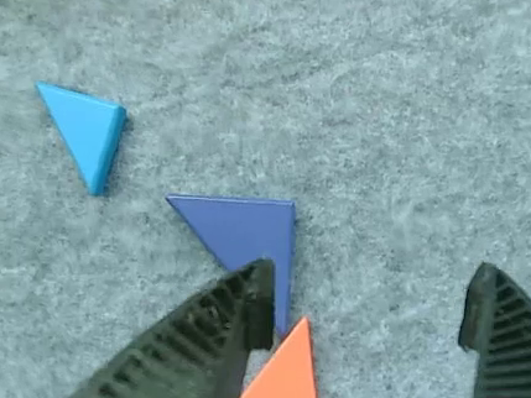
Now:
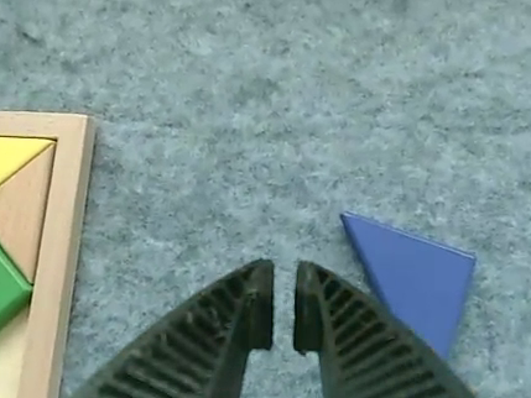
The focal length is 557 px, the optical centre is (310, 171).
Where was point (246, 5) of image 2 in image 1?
[29, 17]
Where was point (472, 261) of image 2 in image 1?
[291, 207]
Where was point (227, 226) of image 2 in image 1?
[70, 237]
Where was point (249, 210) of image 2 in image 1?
[87, 217]
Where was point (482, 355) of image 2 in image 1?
[323, 285]
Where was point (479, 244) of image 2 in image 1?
[300, 188]
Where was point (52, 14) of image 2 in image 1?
out of view
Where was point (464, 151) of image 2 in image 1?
[269, 104]
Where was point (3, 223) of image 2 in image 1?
out of view
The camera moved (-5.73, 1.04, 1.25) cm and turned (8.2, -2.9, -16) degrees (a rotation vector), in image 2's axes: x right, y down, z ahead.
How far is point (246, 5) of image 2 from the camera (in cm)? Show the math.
Match in image 1: (29, 17)
Lens distortion: small
Without the rotation = (29, 17) rotated by (-8.2, 2.9, 16) degrees = (112, 39)
Disparity in x = 112 − 246 = -134 px
Pixels from centre = 112 − 310 = -198 px
Depth = (focal length × move right − pixels from centre × move ahead) / disparity = (557 × (-5.73) − (-198) × 1.25) / (-134) = (-3191.61 − (-247.5)) / (-134) = -2944.11 / (-134) = 22.0 cm
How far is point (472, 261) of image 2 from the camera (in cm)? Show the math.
Match in image 1: (291, 207)
Lens distortion: small
Without the rotation = (291, 207) rotated by (-8.2, 2.9, 16) degrees = (298, 284)
Disparity in x = 298 − 472 = -174 px
Pixels from centre = 298 − 310 = -12 px
Depth = (focal length × move right − pixels from centre × move ahead) / disparity = (557 × (-5.73) − (-12) × 1.25) / (-174) = (-3191.61 − (-15)) / (-174) = -3176.61 / (-174) = 18.3 cm
